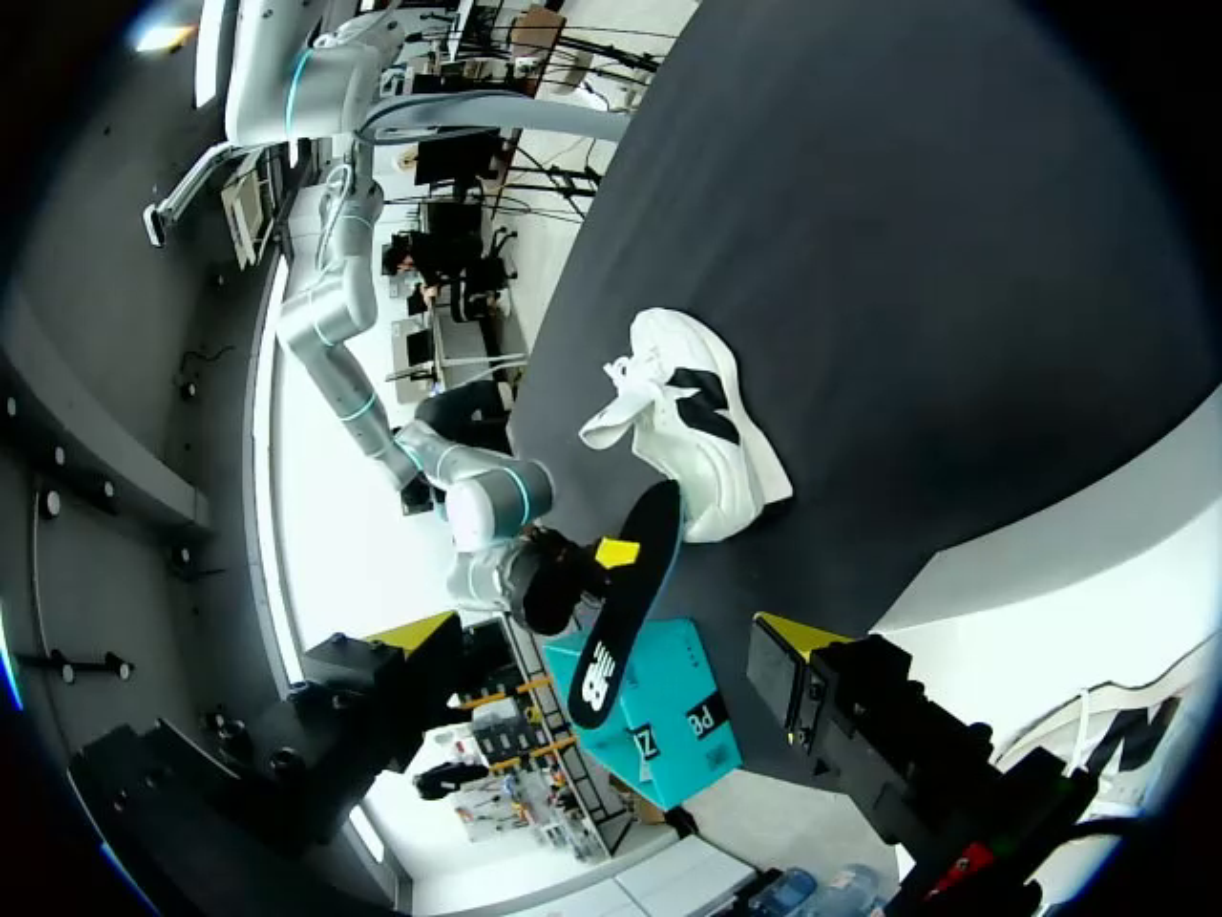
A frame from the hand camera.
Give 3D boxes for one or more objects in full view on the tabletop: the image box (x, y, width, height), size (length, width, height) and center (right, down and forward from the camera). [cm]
1. white sneaker: [580, 309, 212, 234], [26.8, 8.4, 14.1], [7.2, -5.0, 41.3] cm

